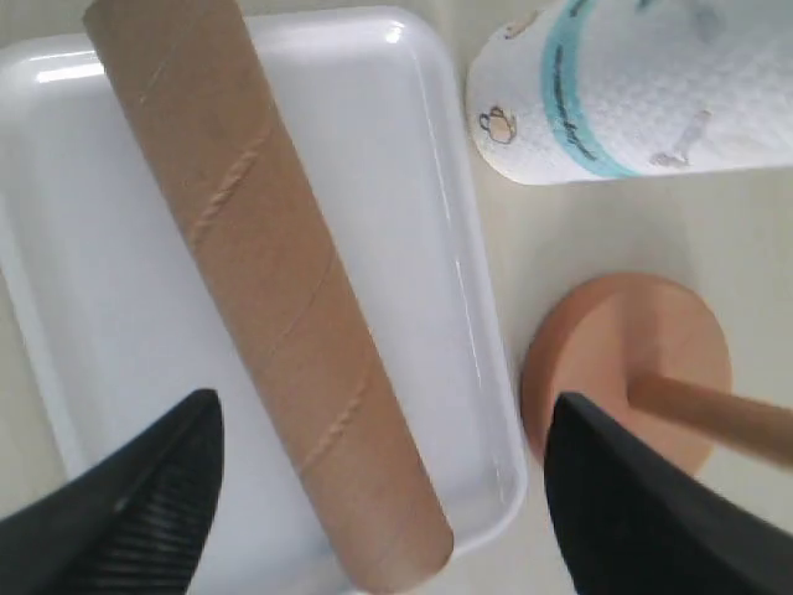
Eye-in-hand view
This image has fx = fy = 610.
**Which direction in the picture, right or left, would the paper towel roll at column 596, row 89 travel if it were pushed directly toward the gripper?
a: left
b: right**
a

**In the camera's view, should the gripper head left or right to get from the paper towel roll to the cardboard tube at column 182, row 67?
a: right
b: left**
b

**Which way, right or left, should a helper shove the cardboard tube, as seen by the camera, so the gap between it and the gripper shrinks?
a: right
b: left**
a

